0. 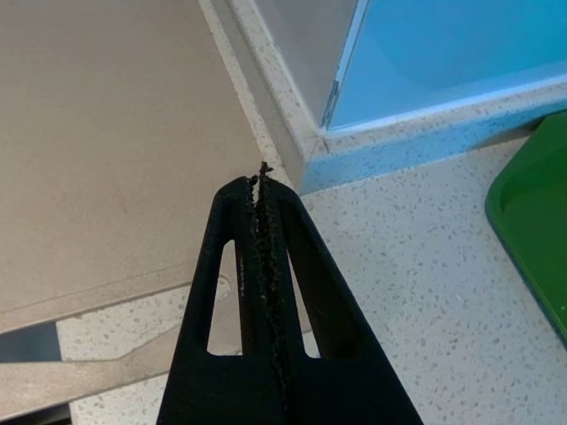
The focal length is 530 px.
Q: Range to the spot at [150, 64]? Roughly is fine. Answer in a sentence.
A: I'd say 16 inches.
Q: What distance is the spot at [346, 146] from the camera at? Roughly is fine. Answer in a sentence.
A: It's roughly 13 inches from the lens.
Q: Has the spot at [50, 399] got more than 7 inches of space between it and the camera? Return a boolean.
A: true
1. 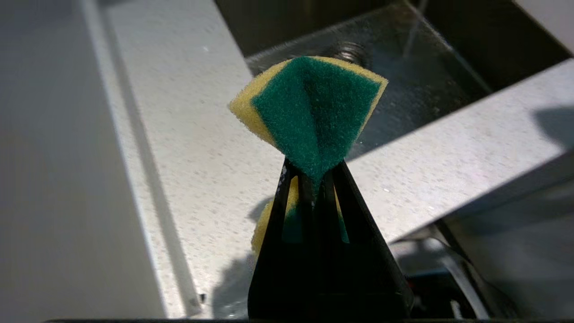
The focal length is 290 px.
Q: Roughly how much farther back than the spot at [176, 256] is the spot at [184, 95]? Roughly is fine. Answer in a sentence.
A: I'd say 4 inches.
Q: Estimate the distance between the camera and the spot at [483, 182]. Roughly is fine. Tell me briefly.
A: Roughly 13 inches from the viewpoint.
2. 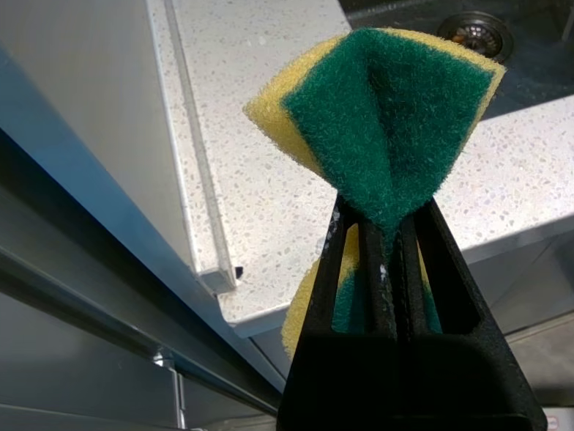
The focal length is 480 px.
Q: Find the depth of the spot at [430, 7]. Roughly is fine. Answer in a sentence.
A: I'd say 29 inches.
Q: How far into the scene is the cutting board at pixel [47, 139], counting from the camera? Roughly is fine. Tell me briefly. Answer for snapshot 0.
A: Maybe 14 inches.
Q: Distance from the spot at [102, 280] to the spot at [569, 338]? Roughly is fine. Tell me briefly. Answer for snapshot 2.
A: Just about 46 inches.
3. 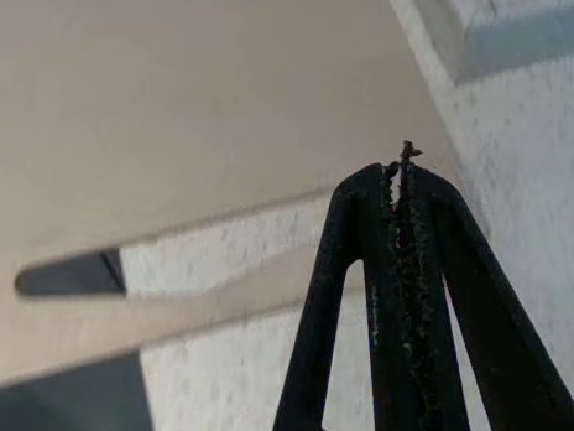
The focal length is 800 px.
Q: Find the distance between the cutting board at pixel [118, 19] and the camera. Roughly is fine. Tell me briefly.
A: 16 inches, roughly.
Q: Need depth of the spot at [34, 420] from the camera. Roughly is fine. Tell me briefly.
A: Approximately 29 inches.
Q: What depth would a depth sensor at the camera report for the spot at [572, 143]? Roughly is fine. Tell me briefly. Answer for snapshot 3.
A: 14 inches from the camera.
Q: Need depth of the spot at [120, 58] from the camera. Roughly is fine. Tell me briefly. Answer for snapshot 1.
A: Looks like 15 inches.
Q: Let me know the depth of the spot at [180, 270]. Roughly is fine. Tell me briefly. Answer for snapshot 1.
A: Roughly 11 inches from the viewpoint.
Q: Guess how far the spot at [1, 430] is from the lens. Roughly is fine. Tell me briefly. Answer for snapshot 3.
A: Depth: 29 inches.
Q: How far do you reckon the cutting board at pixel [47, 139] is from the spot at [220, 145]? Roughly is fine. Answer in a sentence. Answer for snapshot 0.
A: They're about 5 inches apart.
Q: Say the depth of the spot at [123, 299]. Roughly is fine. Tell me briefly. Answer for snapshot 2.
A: Around 11 inches.
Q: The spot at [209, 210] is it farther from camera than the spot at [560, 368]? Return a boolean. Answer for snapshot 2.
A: false
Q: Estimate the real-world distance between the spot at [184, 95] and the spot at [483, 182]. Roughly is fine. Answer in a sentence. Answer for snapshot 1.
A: My estimate is 15 inches.
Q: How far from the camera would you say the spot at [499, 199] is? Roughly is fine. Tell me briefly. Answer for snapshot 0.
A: Depth: 15 inches.
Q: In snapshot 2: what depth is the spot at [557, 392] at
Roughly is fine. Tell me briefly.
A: Around 41 inches.
